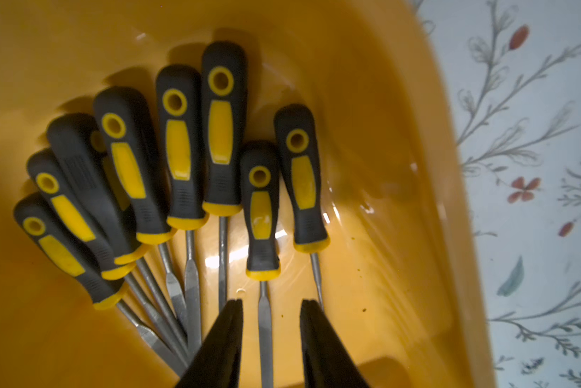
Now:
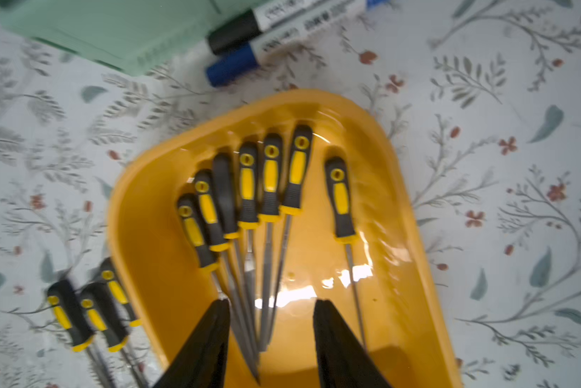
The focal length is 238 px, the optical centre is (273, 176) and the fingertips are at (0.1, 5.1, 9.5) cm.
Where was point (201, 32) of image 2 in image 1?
out of view
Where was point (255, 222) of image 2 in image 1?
[164, 232]
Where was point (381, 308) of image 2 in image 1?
[372, 318]
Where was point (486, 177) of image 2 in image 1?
[556, 121]
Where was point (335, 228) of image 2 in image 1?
[294, 231]
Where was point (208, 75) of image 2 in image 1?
out of view
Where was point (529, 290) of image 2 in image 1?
[580, 278]
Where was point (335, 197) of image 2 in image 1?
[293, 183]
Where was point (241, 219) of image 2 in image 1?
[139, 230]
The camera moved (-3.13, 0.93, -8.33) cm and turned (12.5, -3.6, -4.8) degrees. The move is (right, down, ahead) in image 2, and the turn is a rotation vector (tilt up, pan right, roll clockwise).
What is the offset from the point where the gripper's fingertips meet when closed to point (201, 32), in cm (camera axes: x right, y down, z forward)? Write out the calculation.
Same point in image 1: out of view, so can't triangulate
Estimated depth ~ 17.1 cm
Right of the camera ~ -5.2 cm
Down from the camera ~ -9.7 cm
Offset = (right, down, depth) - fingertips = (-5.2, -9.7, 17.1) - (0.1, 5.1, 9.5) = (-5.3, -14.8, 7.6) cm
Between the fingers? no
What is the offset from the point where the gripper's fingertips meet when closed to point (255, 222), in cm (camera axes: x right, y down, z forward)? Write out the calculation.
Same point in image 1: (164, 232)
Lens distortion: small
Without the rotation = (164, 232) rotated by (-12.5, 3.6, 4.8) degrees = (168, 279)
Disparity in x = 168 - 255 = -87 px
Pixels from centre = 168 - 273 = -105 px
Depth = (focal length * move right - pixels from centre * move ahead) / disparity = (238 * (-3.13) - (-105) * (-8.33)) / (-87) = (-744.94 - 874.65) / (-87) = -1619.59 / (-87) = 18.6 cm
Right of the camera ~ -1.4 cm
Down from the camera ~ 3.3 cm
Offset = (right, down, depth) - fingertips = (-1.4, 3.3, 18.6) - (0.1, 5.1, 9.5) = (-1.5, -1.8, 9.1) cm
Between the fingers? no
